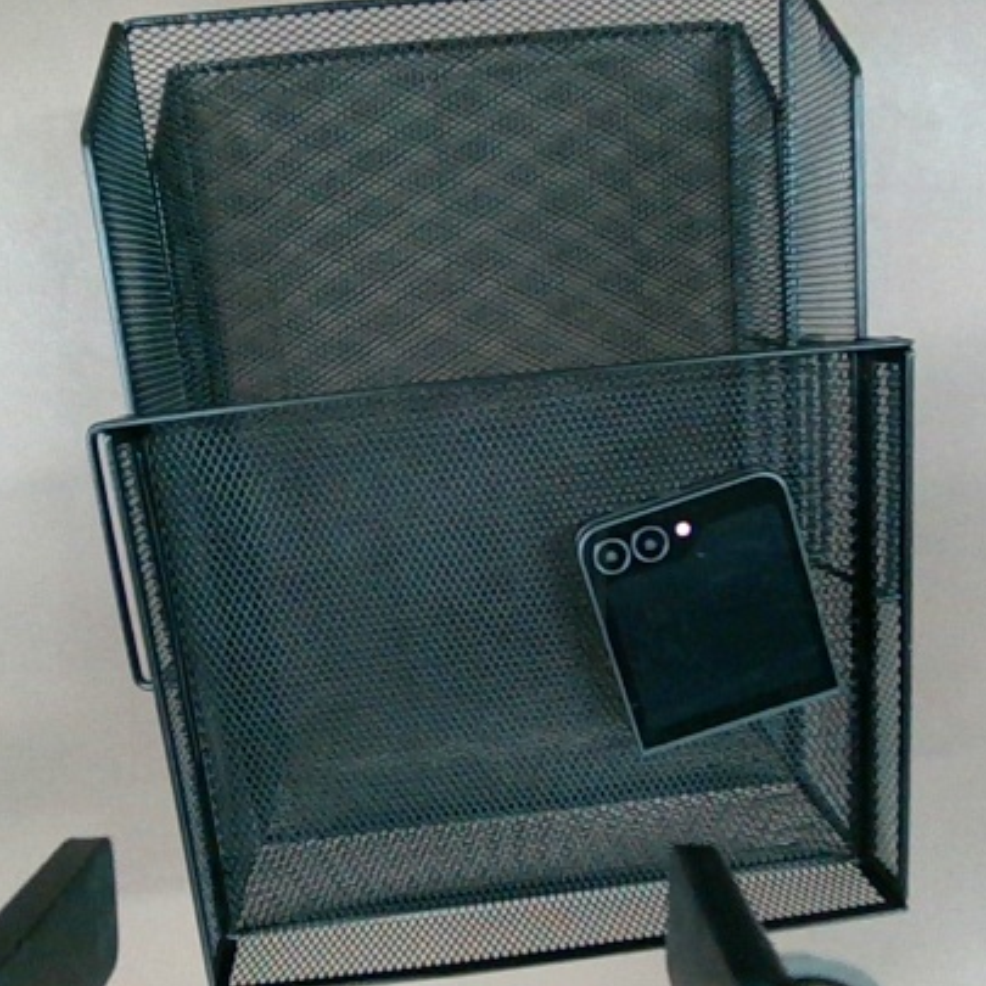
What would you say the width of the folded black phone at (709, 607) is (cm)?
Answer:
7.0 cm
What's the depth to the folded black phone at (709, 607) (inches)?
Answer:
12.4 in
